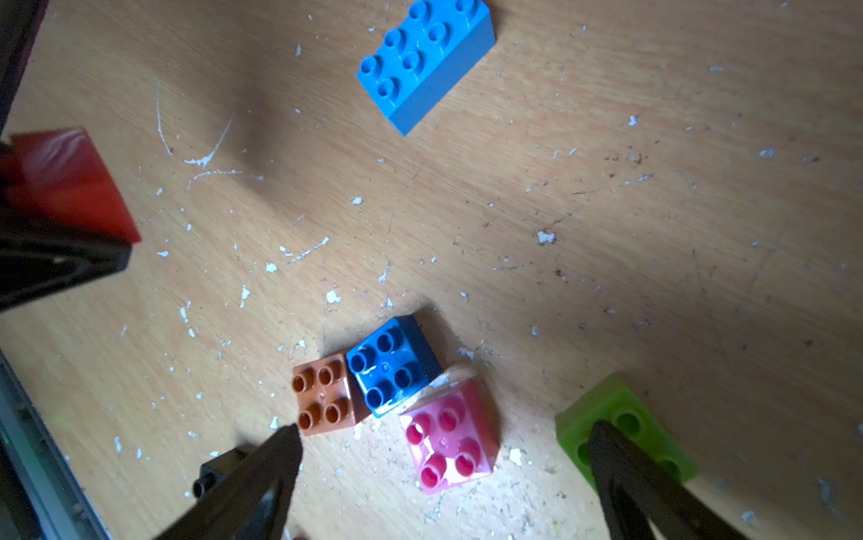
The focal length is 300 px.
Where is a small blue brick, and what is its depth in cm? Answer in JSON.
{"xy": [442, 40], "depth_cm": 13.7}
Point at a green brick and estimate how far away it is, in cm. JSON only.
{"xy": [609, 402], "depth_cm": 10.5}
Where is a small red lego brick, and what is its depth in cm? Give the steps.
Pixel: (451, 437)
Edge pixels: (411, 455), (489, 423)
Size in the image = √((489 − 411)² + (455 − 423)²) = 84 px
True size ≈ 3.5 cm
Distance = focal length × true size / size in the image = 300 × 3.5 / 84 = 12.5 cm
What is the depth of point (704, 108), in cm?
12.0
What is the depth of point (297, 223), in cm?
18.3
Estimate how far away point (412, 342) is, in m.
0.14
